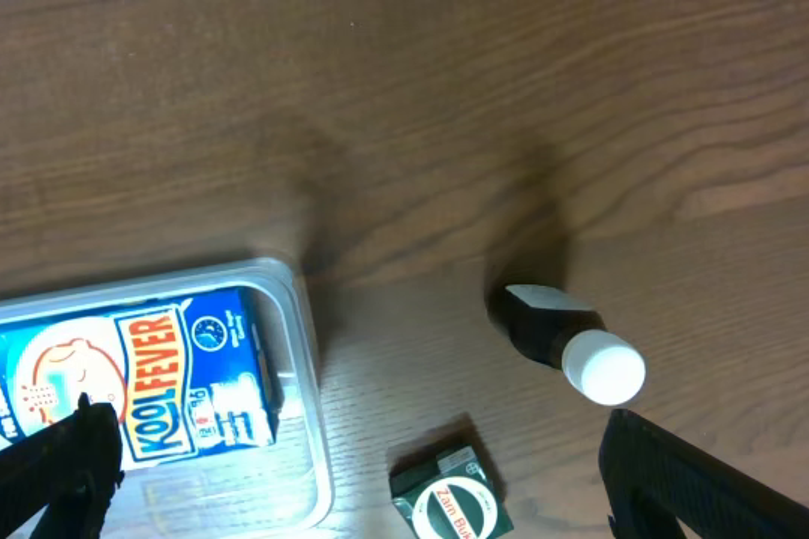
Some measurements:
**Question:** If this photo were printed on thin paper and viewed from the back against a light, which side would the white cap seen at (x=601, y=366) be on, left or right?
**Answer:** left

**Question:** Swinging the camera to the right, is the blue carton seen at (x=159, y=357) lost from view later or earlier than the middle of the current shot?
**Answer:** earlier

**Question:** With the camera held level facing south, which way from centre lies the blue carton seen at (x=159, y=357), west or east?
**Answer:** east

